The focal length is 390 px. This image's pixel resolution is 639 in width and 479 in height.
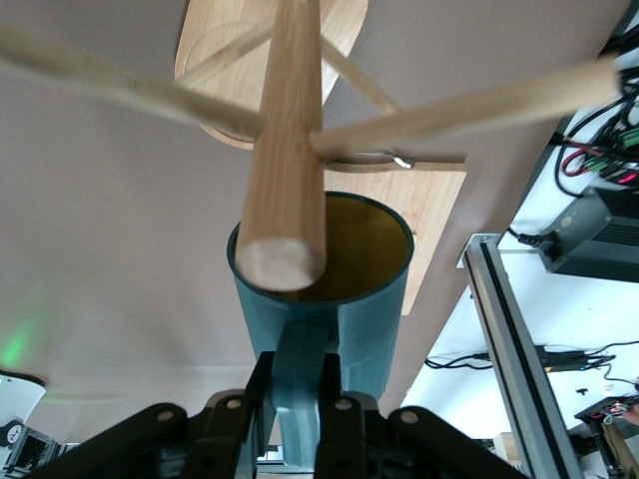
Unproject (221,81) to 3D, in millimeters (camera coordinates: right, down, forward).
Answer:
(-93, -149, 354)

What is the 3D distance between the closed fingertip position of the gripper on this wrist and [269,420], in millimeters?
27

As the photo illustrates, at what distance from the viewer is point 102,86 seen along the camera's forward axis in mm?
95

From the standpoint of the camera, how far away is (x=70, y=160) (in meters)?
0.431

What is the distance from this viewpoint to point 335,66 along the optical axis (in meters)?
0.240

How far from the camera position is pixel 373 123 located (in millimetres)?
110

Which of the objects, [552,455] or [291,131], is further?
[552,455]

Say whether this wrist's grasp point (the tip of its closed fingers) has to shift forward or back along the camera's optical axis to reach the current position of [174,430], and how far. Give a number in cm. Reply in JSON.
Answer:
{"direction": "back", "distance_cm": 5.7}

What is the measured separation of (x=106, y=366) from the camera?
2.904ft

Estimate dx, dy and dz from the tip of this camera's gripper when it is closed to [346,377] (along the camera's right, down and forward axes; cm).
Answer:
(2.1, -0.3, 0.7)

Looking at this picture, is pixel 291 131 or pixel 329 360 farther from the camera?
pixel 329 360

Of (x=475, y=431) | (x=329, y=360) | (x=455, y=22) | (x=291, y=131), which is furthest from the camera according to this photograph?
(x=475, y=431)

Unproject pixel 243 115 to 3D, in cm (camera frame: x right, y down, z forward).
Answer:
(-2.5, -4.0, 11.9)

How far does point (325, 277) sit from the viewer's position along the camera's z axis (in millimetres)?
195

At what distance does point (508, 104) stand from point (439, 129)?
0.017 metres

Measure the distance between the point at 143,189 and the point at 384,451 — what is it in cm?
44.7

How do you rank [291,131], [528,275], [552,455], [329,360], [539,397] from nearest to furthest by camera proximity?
1. [291,131]
2. [329,360]
3. [552,455]
4. [539,397]
5. [528,275]

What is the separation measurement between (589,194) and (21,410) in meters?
1.220

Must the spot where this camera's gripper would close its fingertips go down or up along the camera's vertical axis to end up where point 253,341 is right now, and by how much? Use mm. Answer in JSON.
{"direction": "up", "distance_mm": 19}

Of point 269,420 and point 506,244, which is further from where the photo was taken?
point 506,244

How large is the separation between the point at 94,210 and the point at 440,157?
17.05 inches

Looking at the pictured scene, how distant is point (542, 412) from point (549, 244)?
236mm

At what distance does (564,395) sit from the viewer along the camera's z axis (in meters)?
1.117

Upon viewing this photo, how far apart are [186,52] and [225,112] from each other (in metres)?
0.267

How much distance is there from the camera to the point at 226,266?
0.593 metres

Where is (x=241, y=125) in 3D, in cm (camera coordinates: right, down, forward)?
(-2.5, -3.7, 11.9)

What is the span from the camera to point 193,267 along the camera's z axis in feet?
1.948
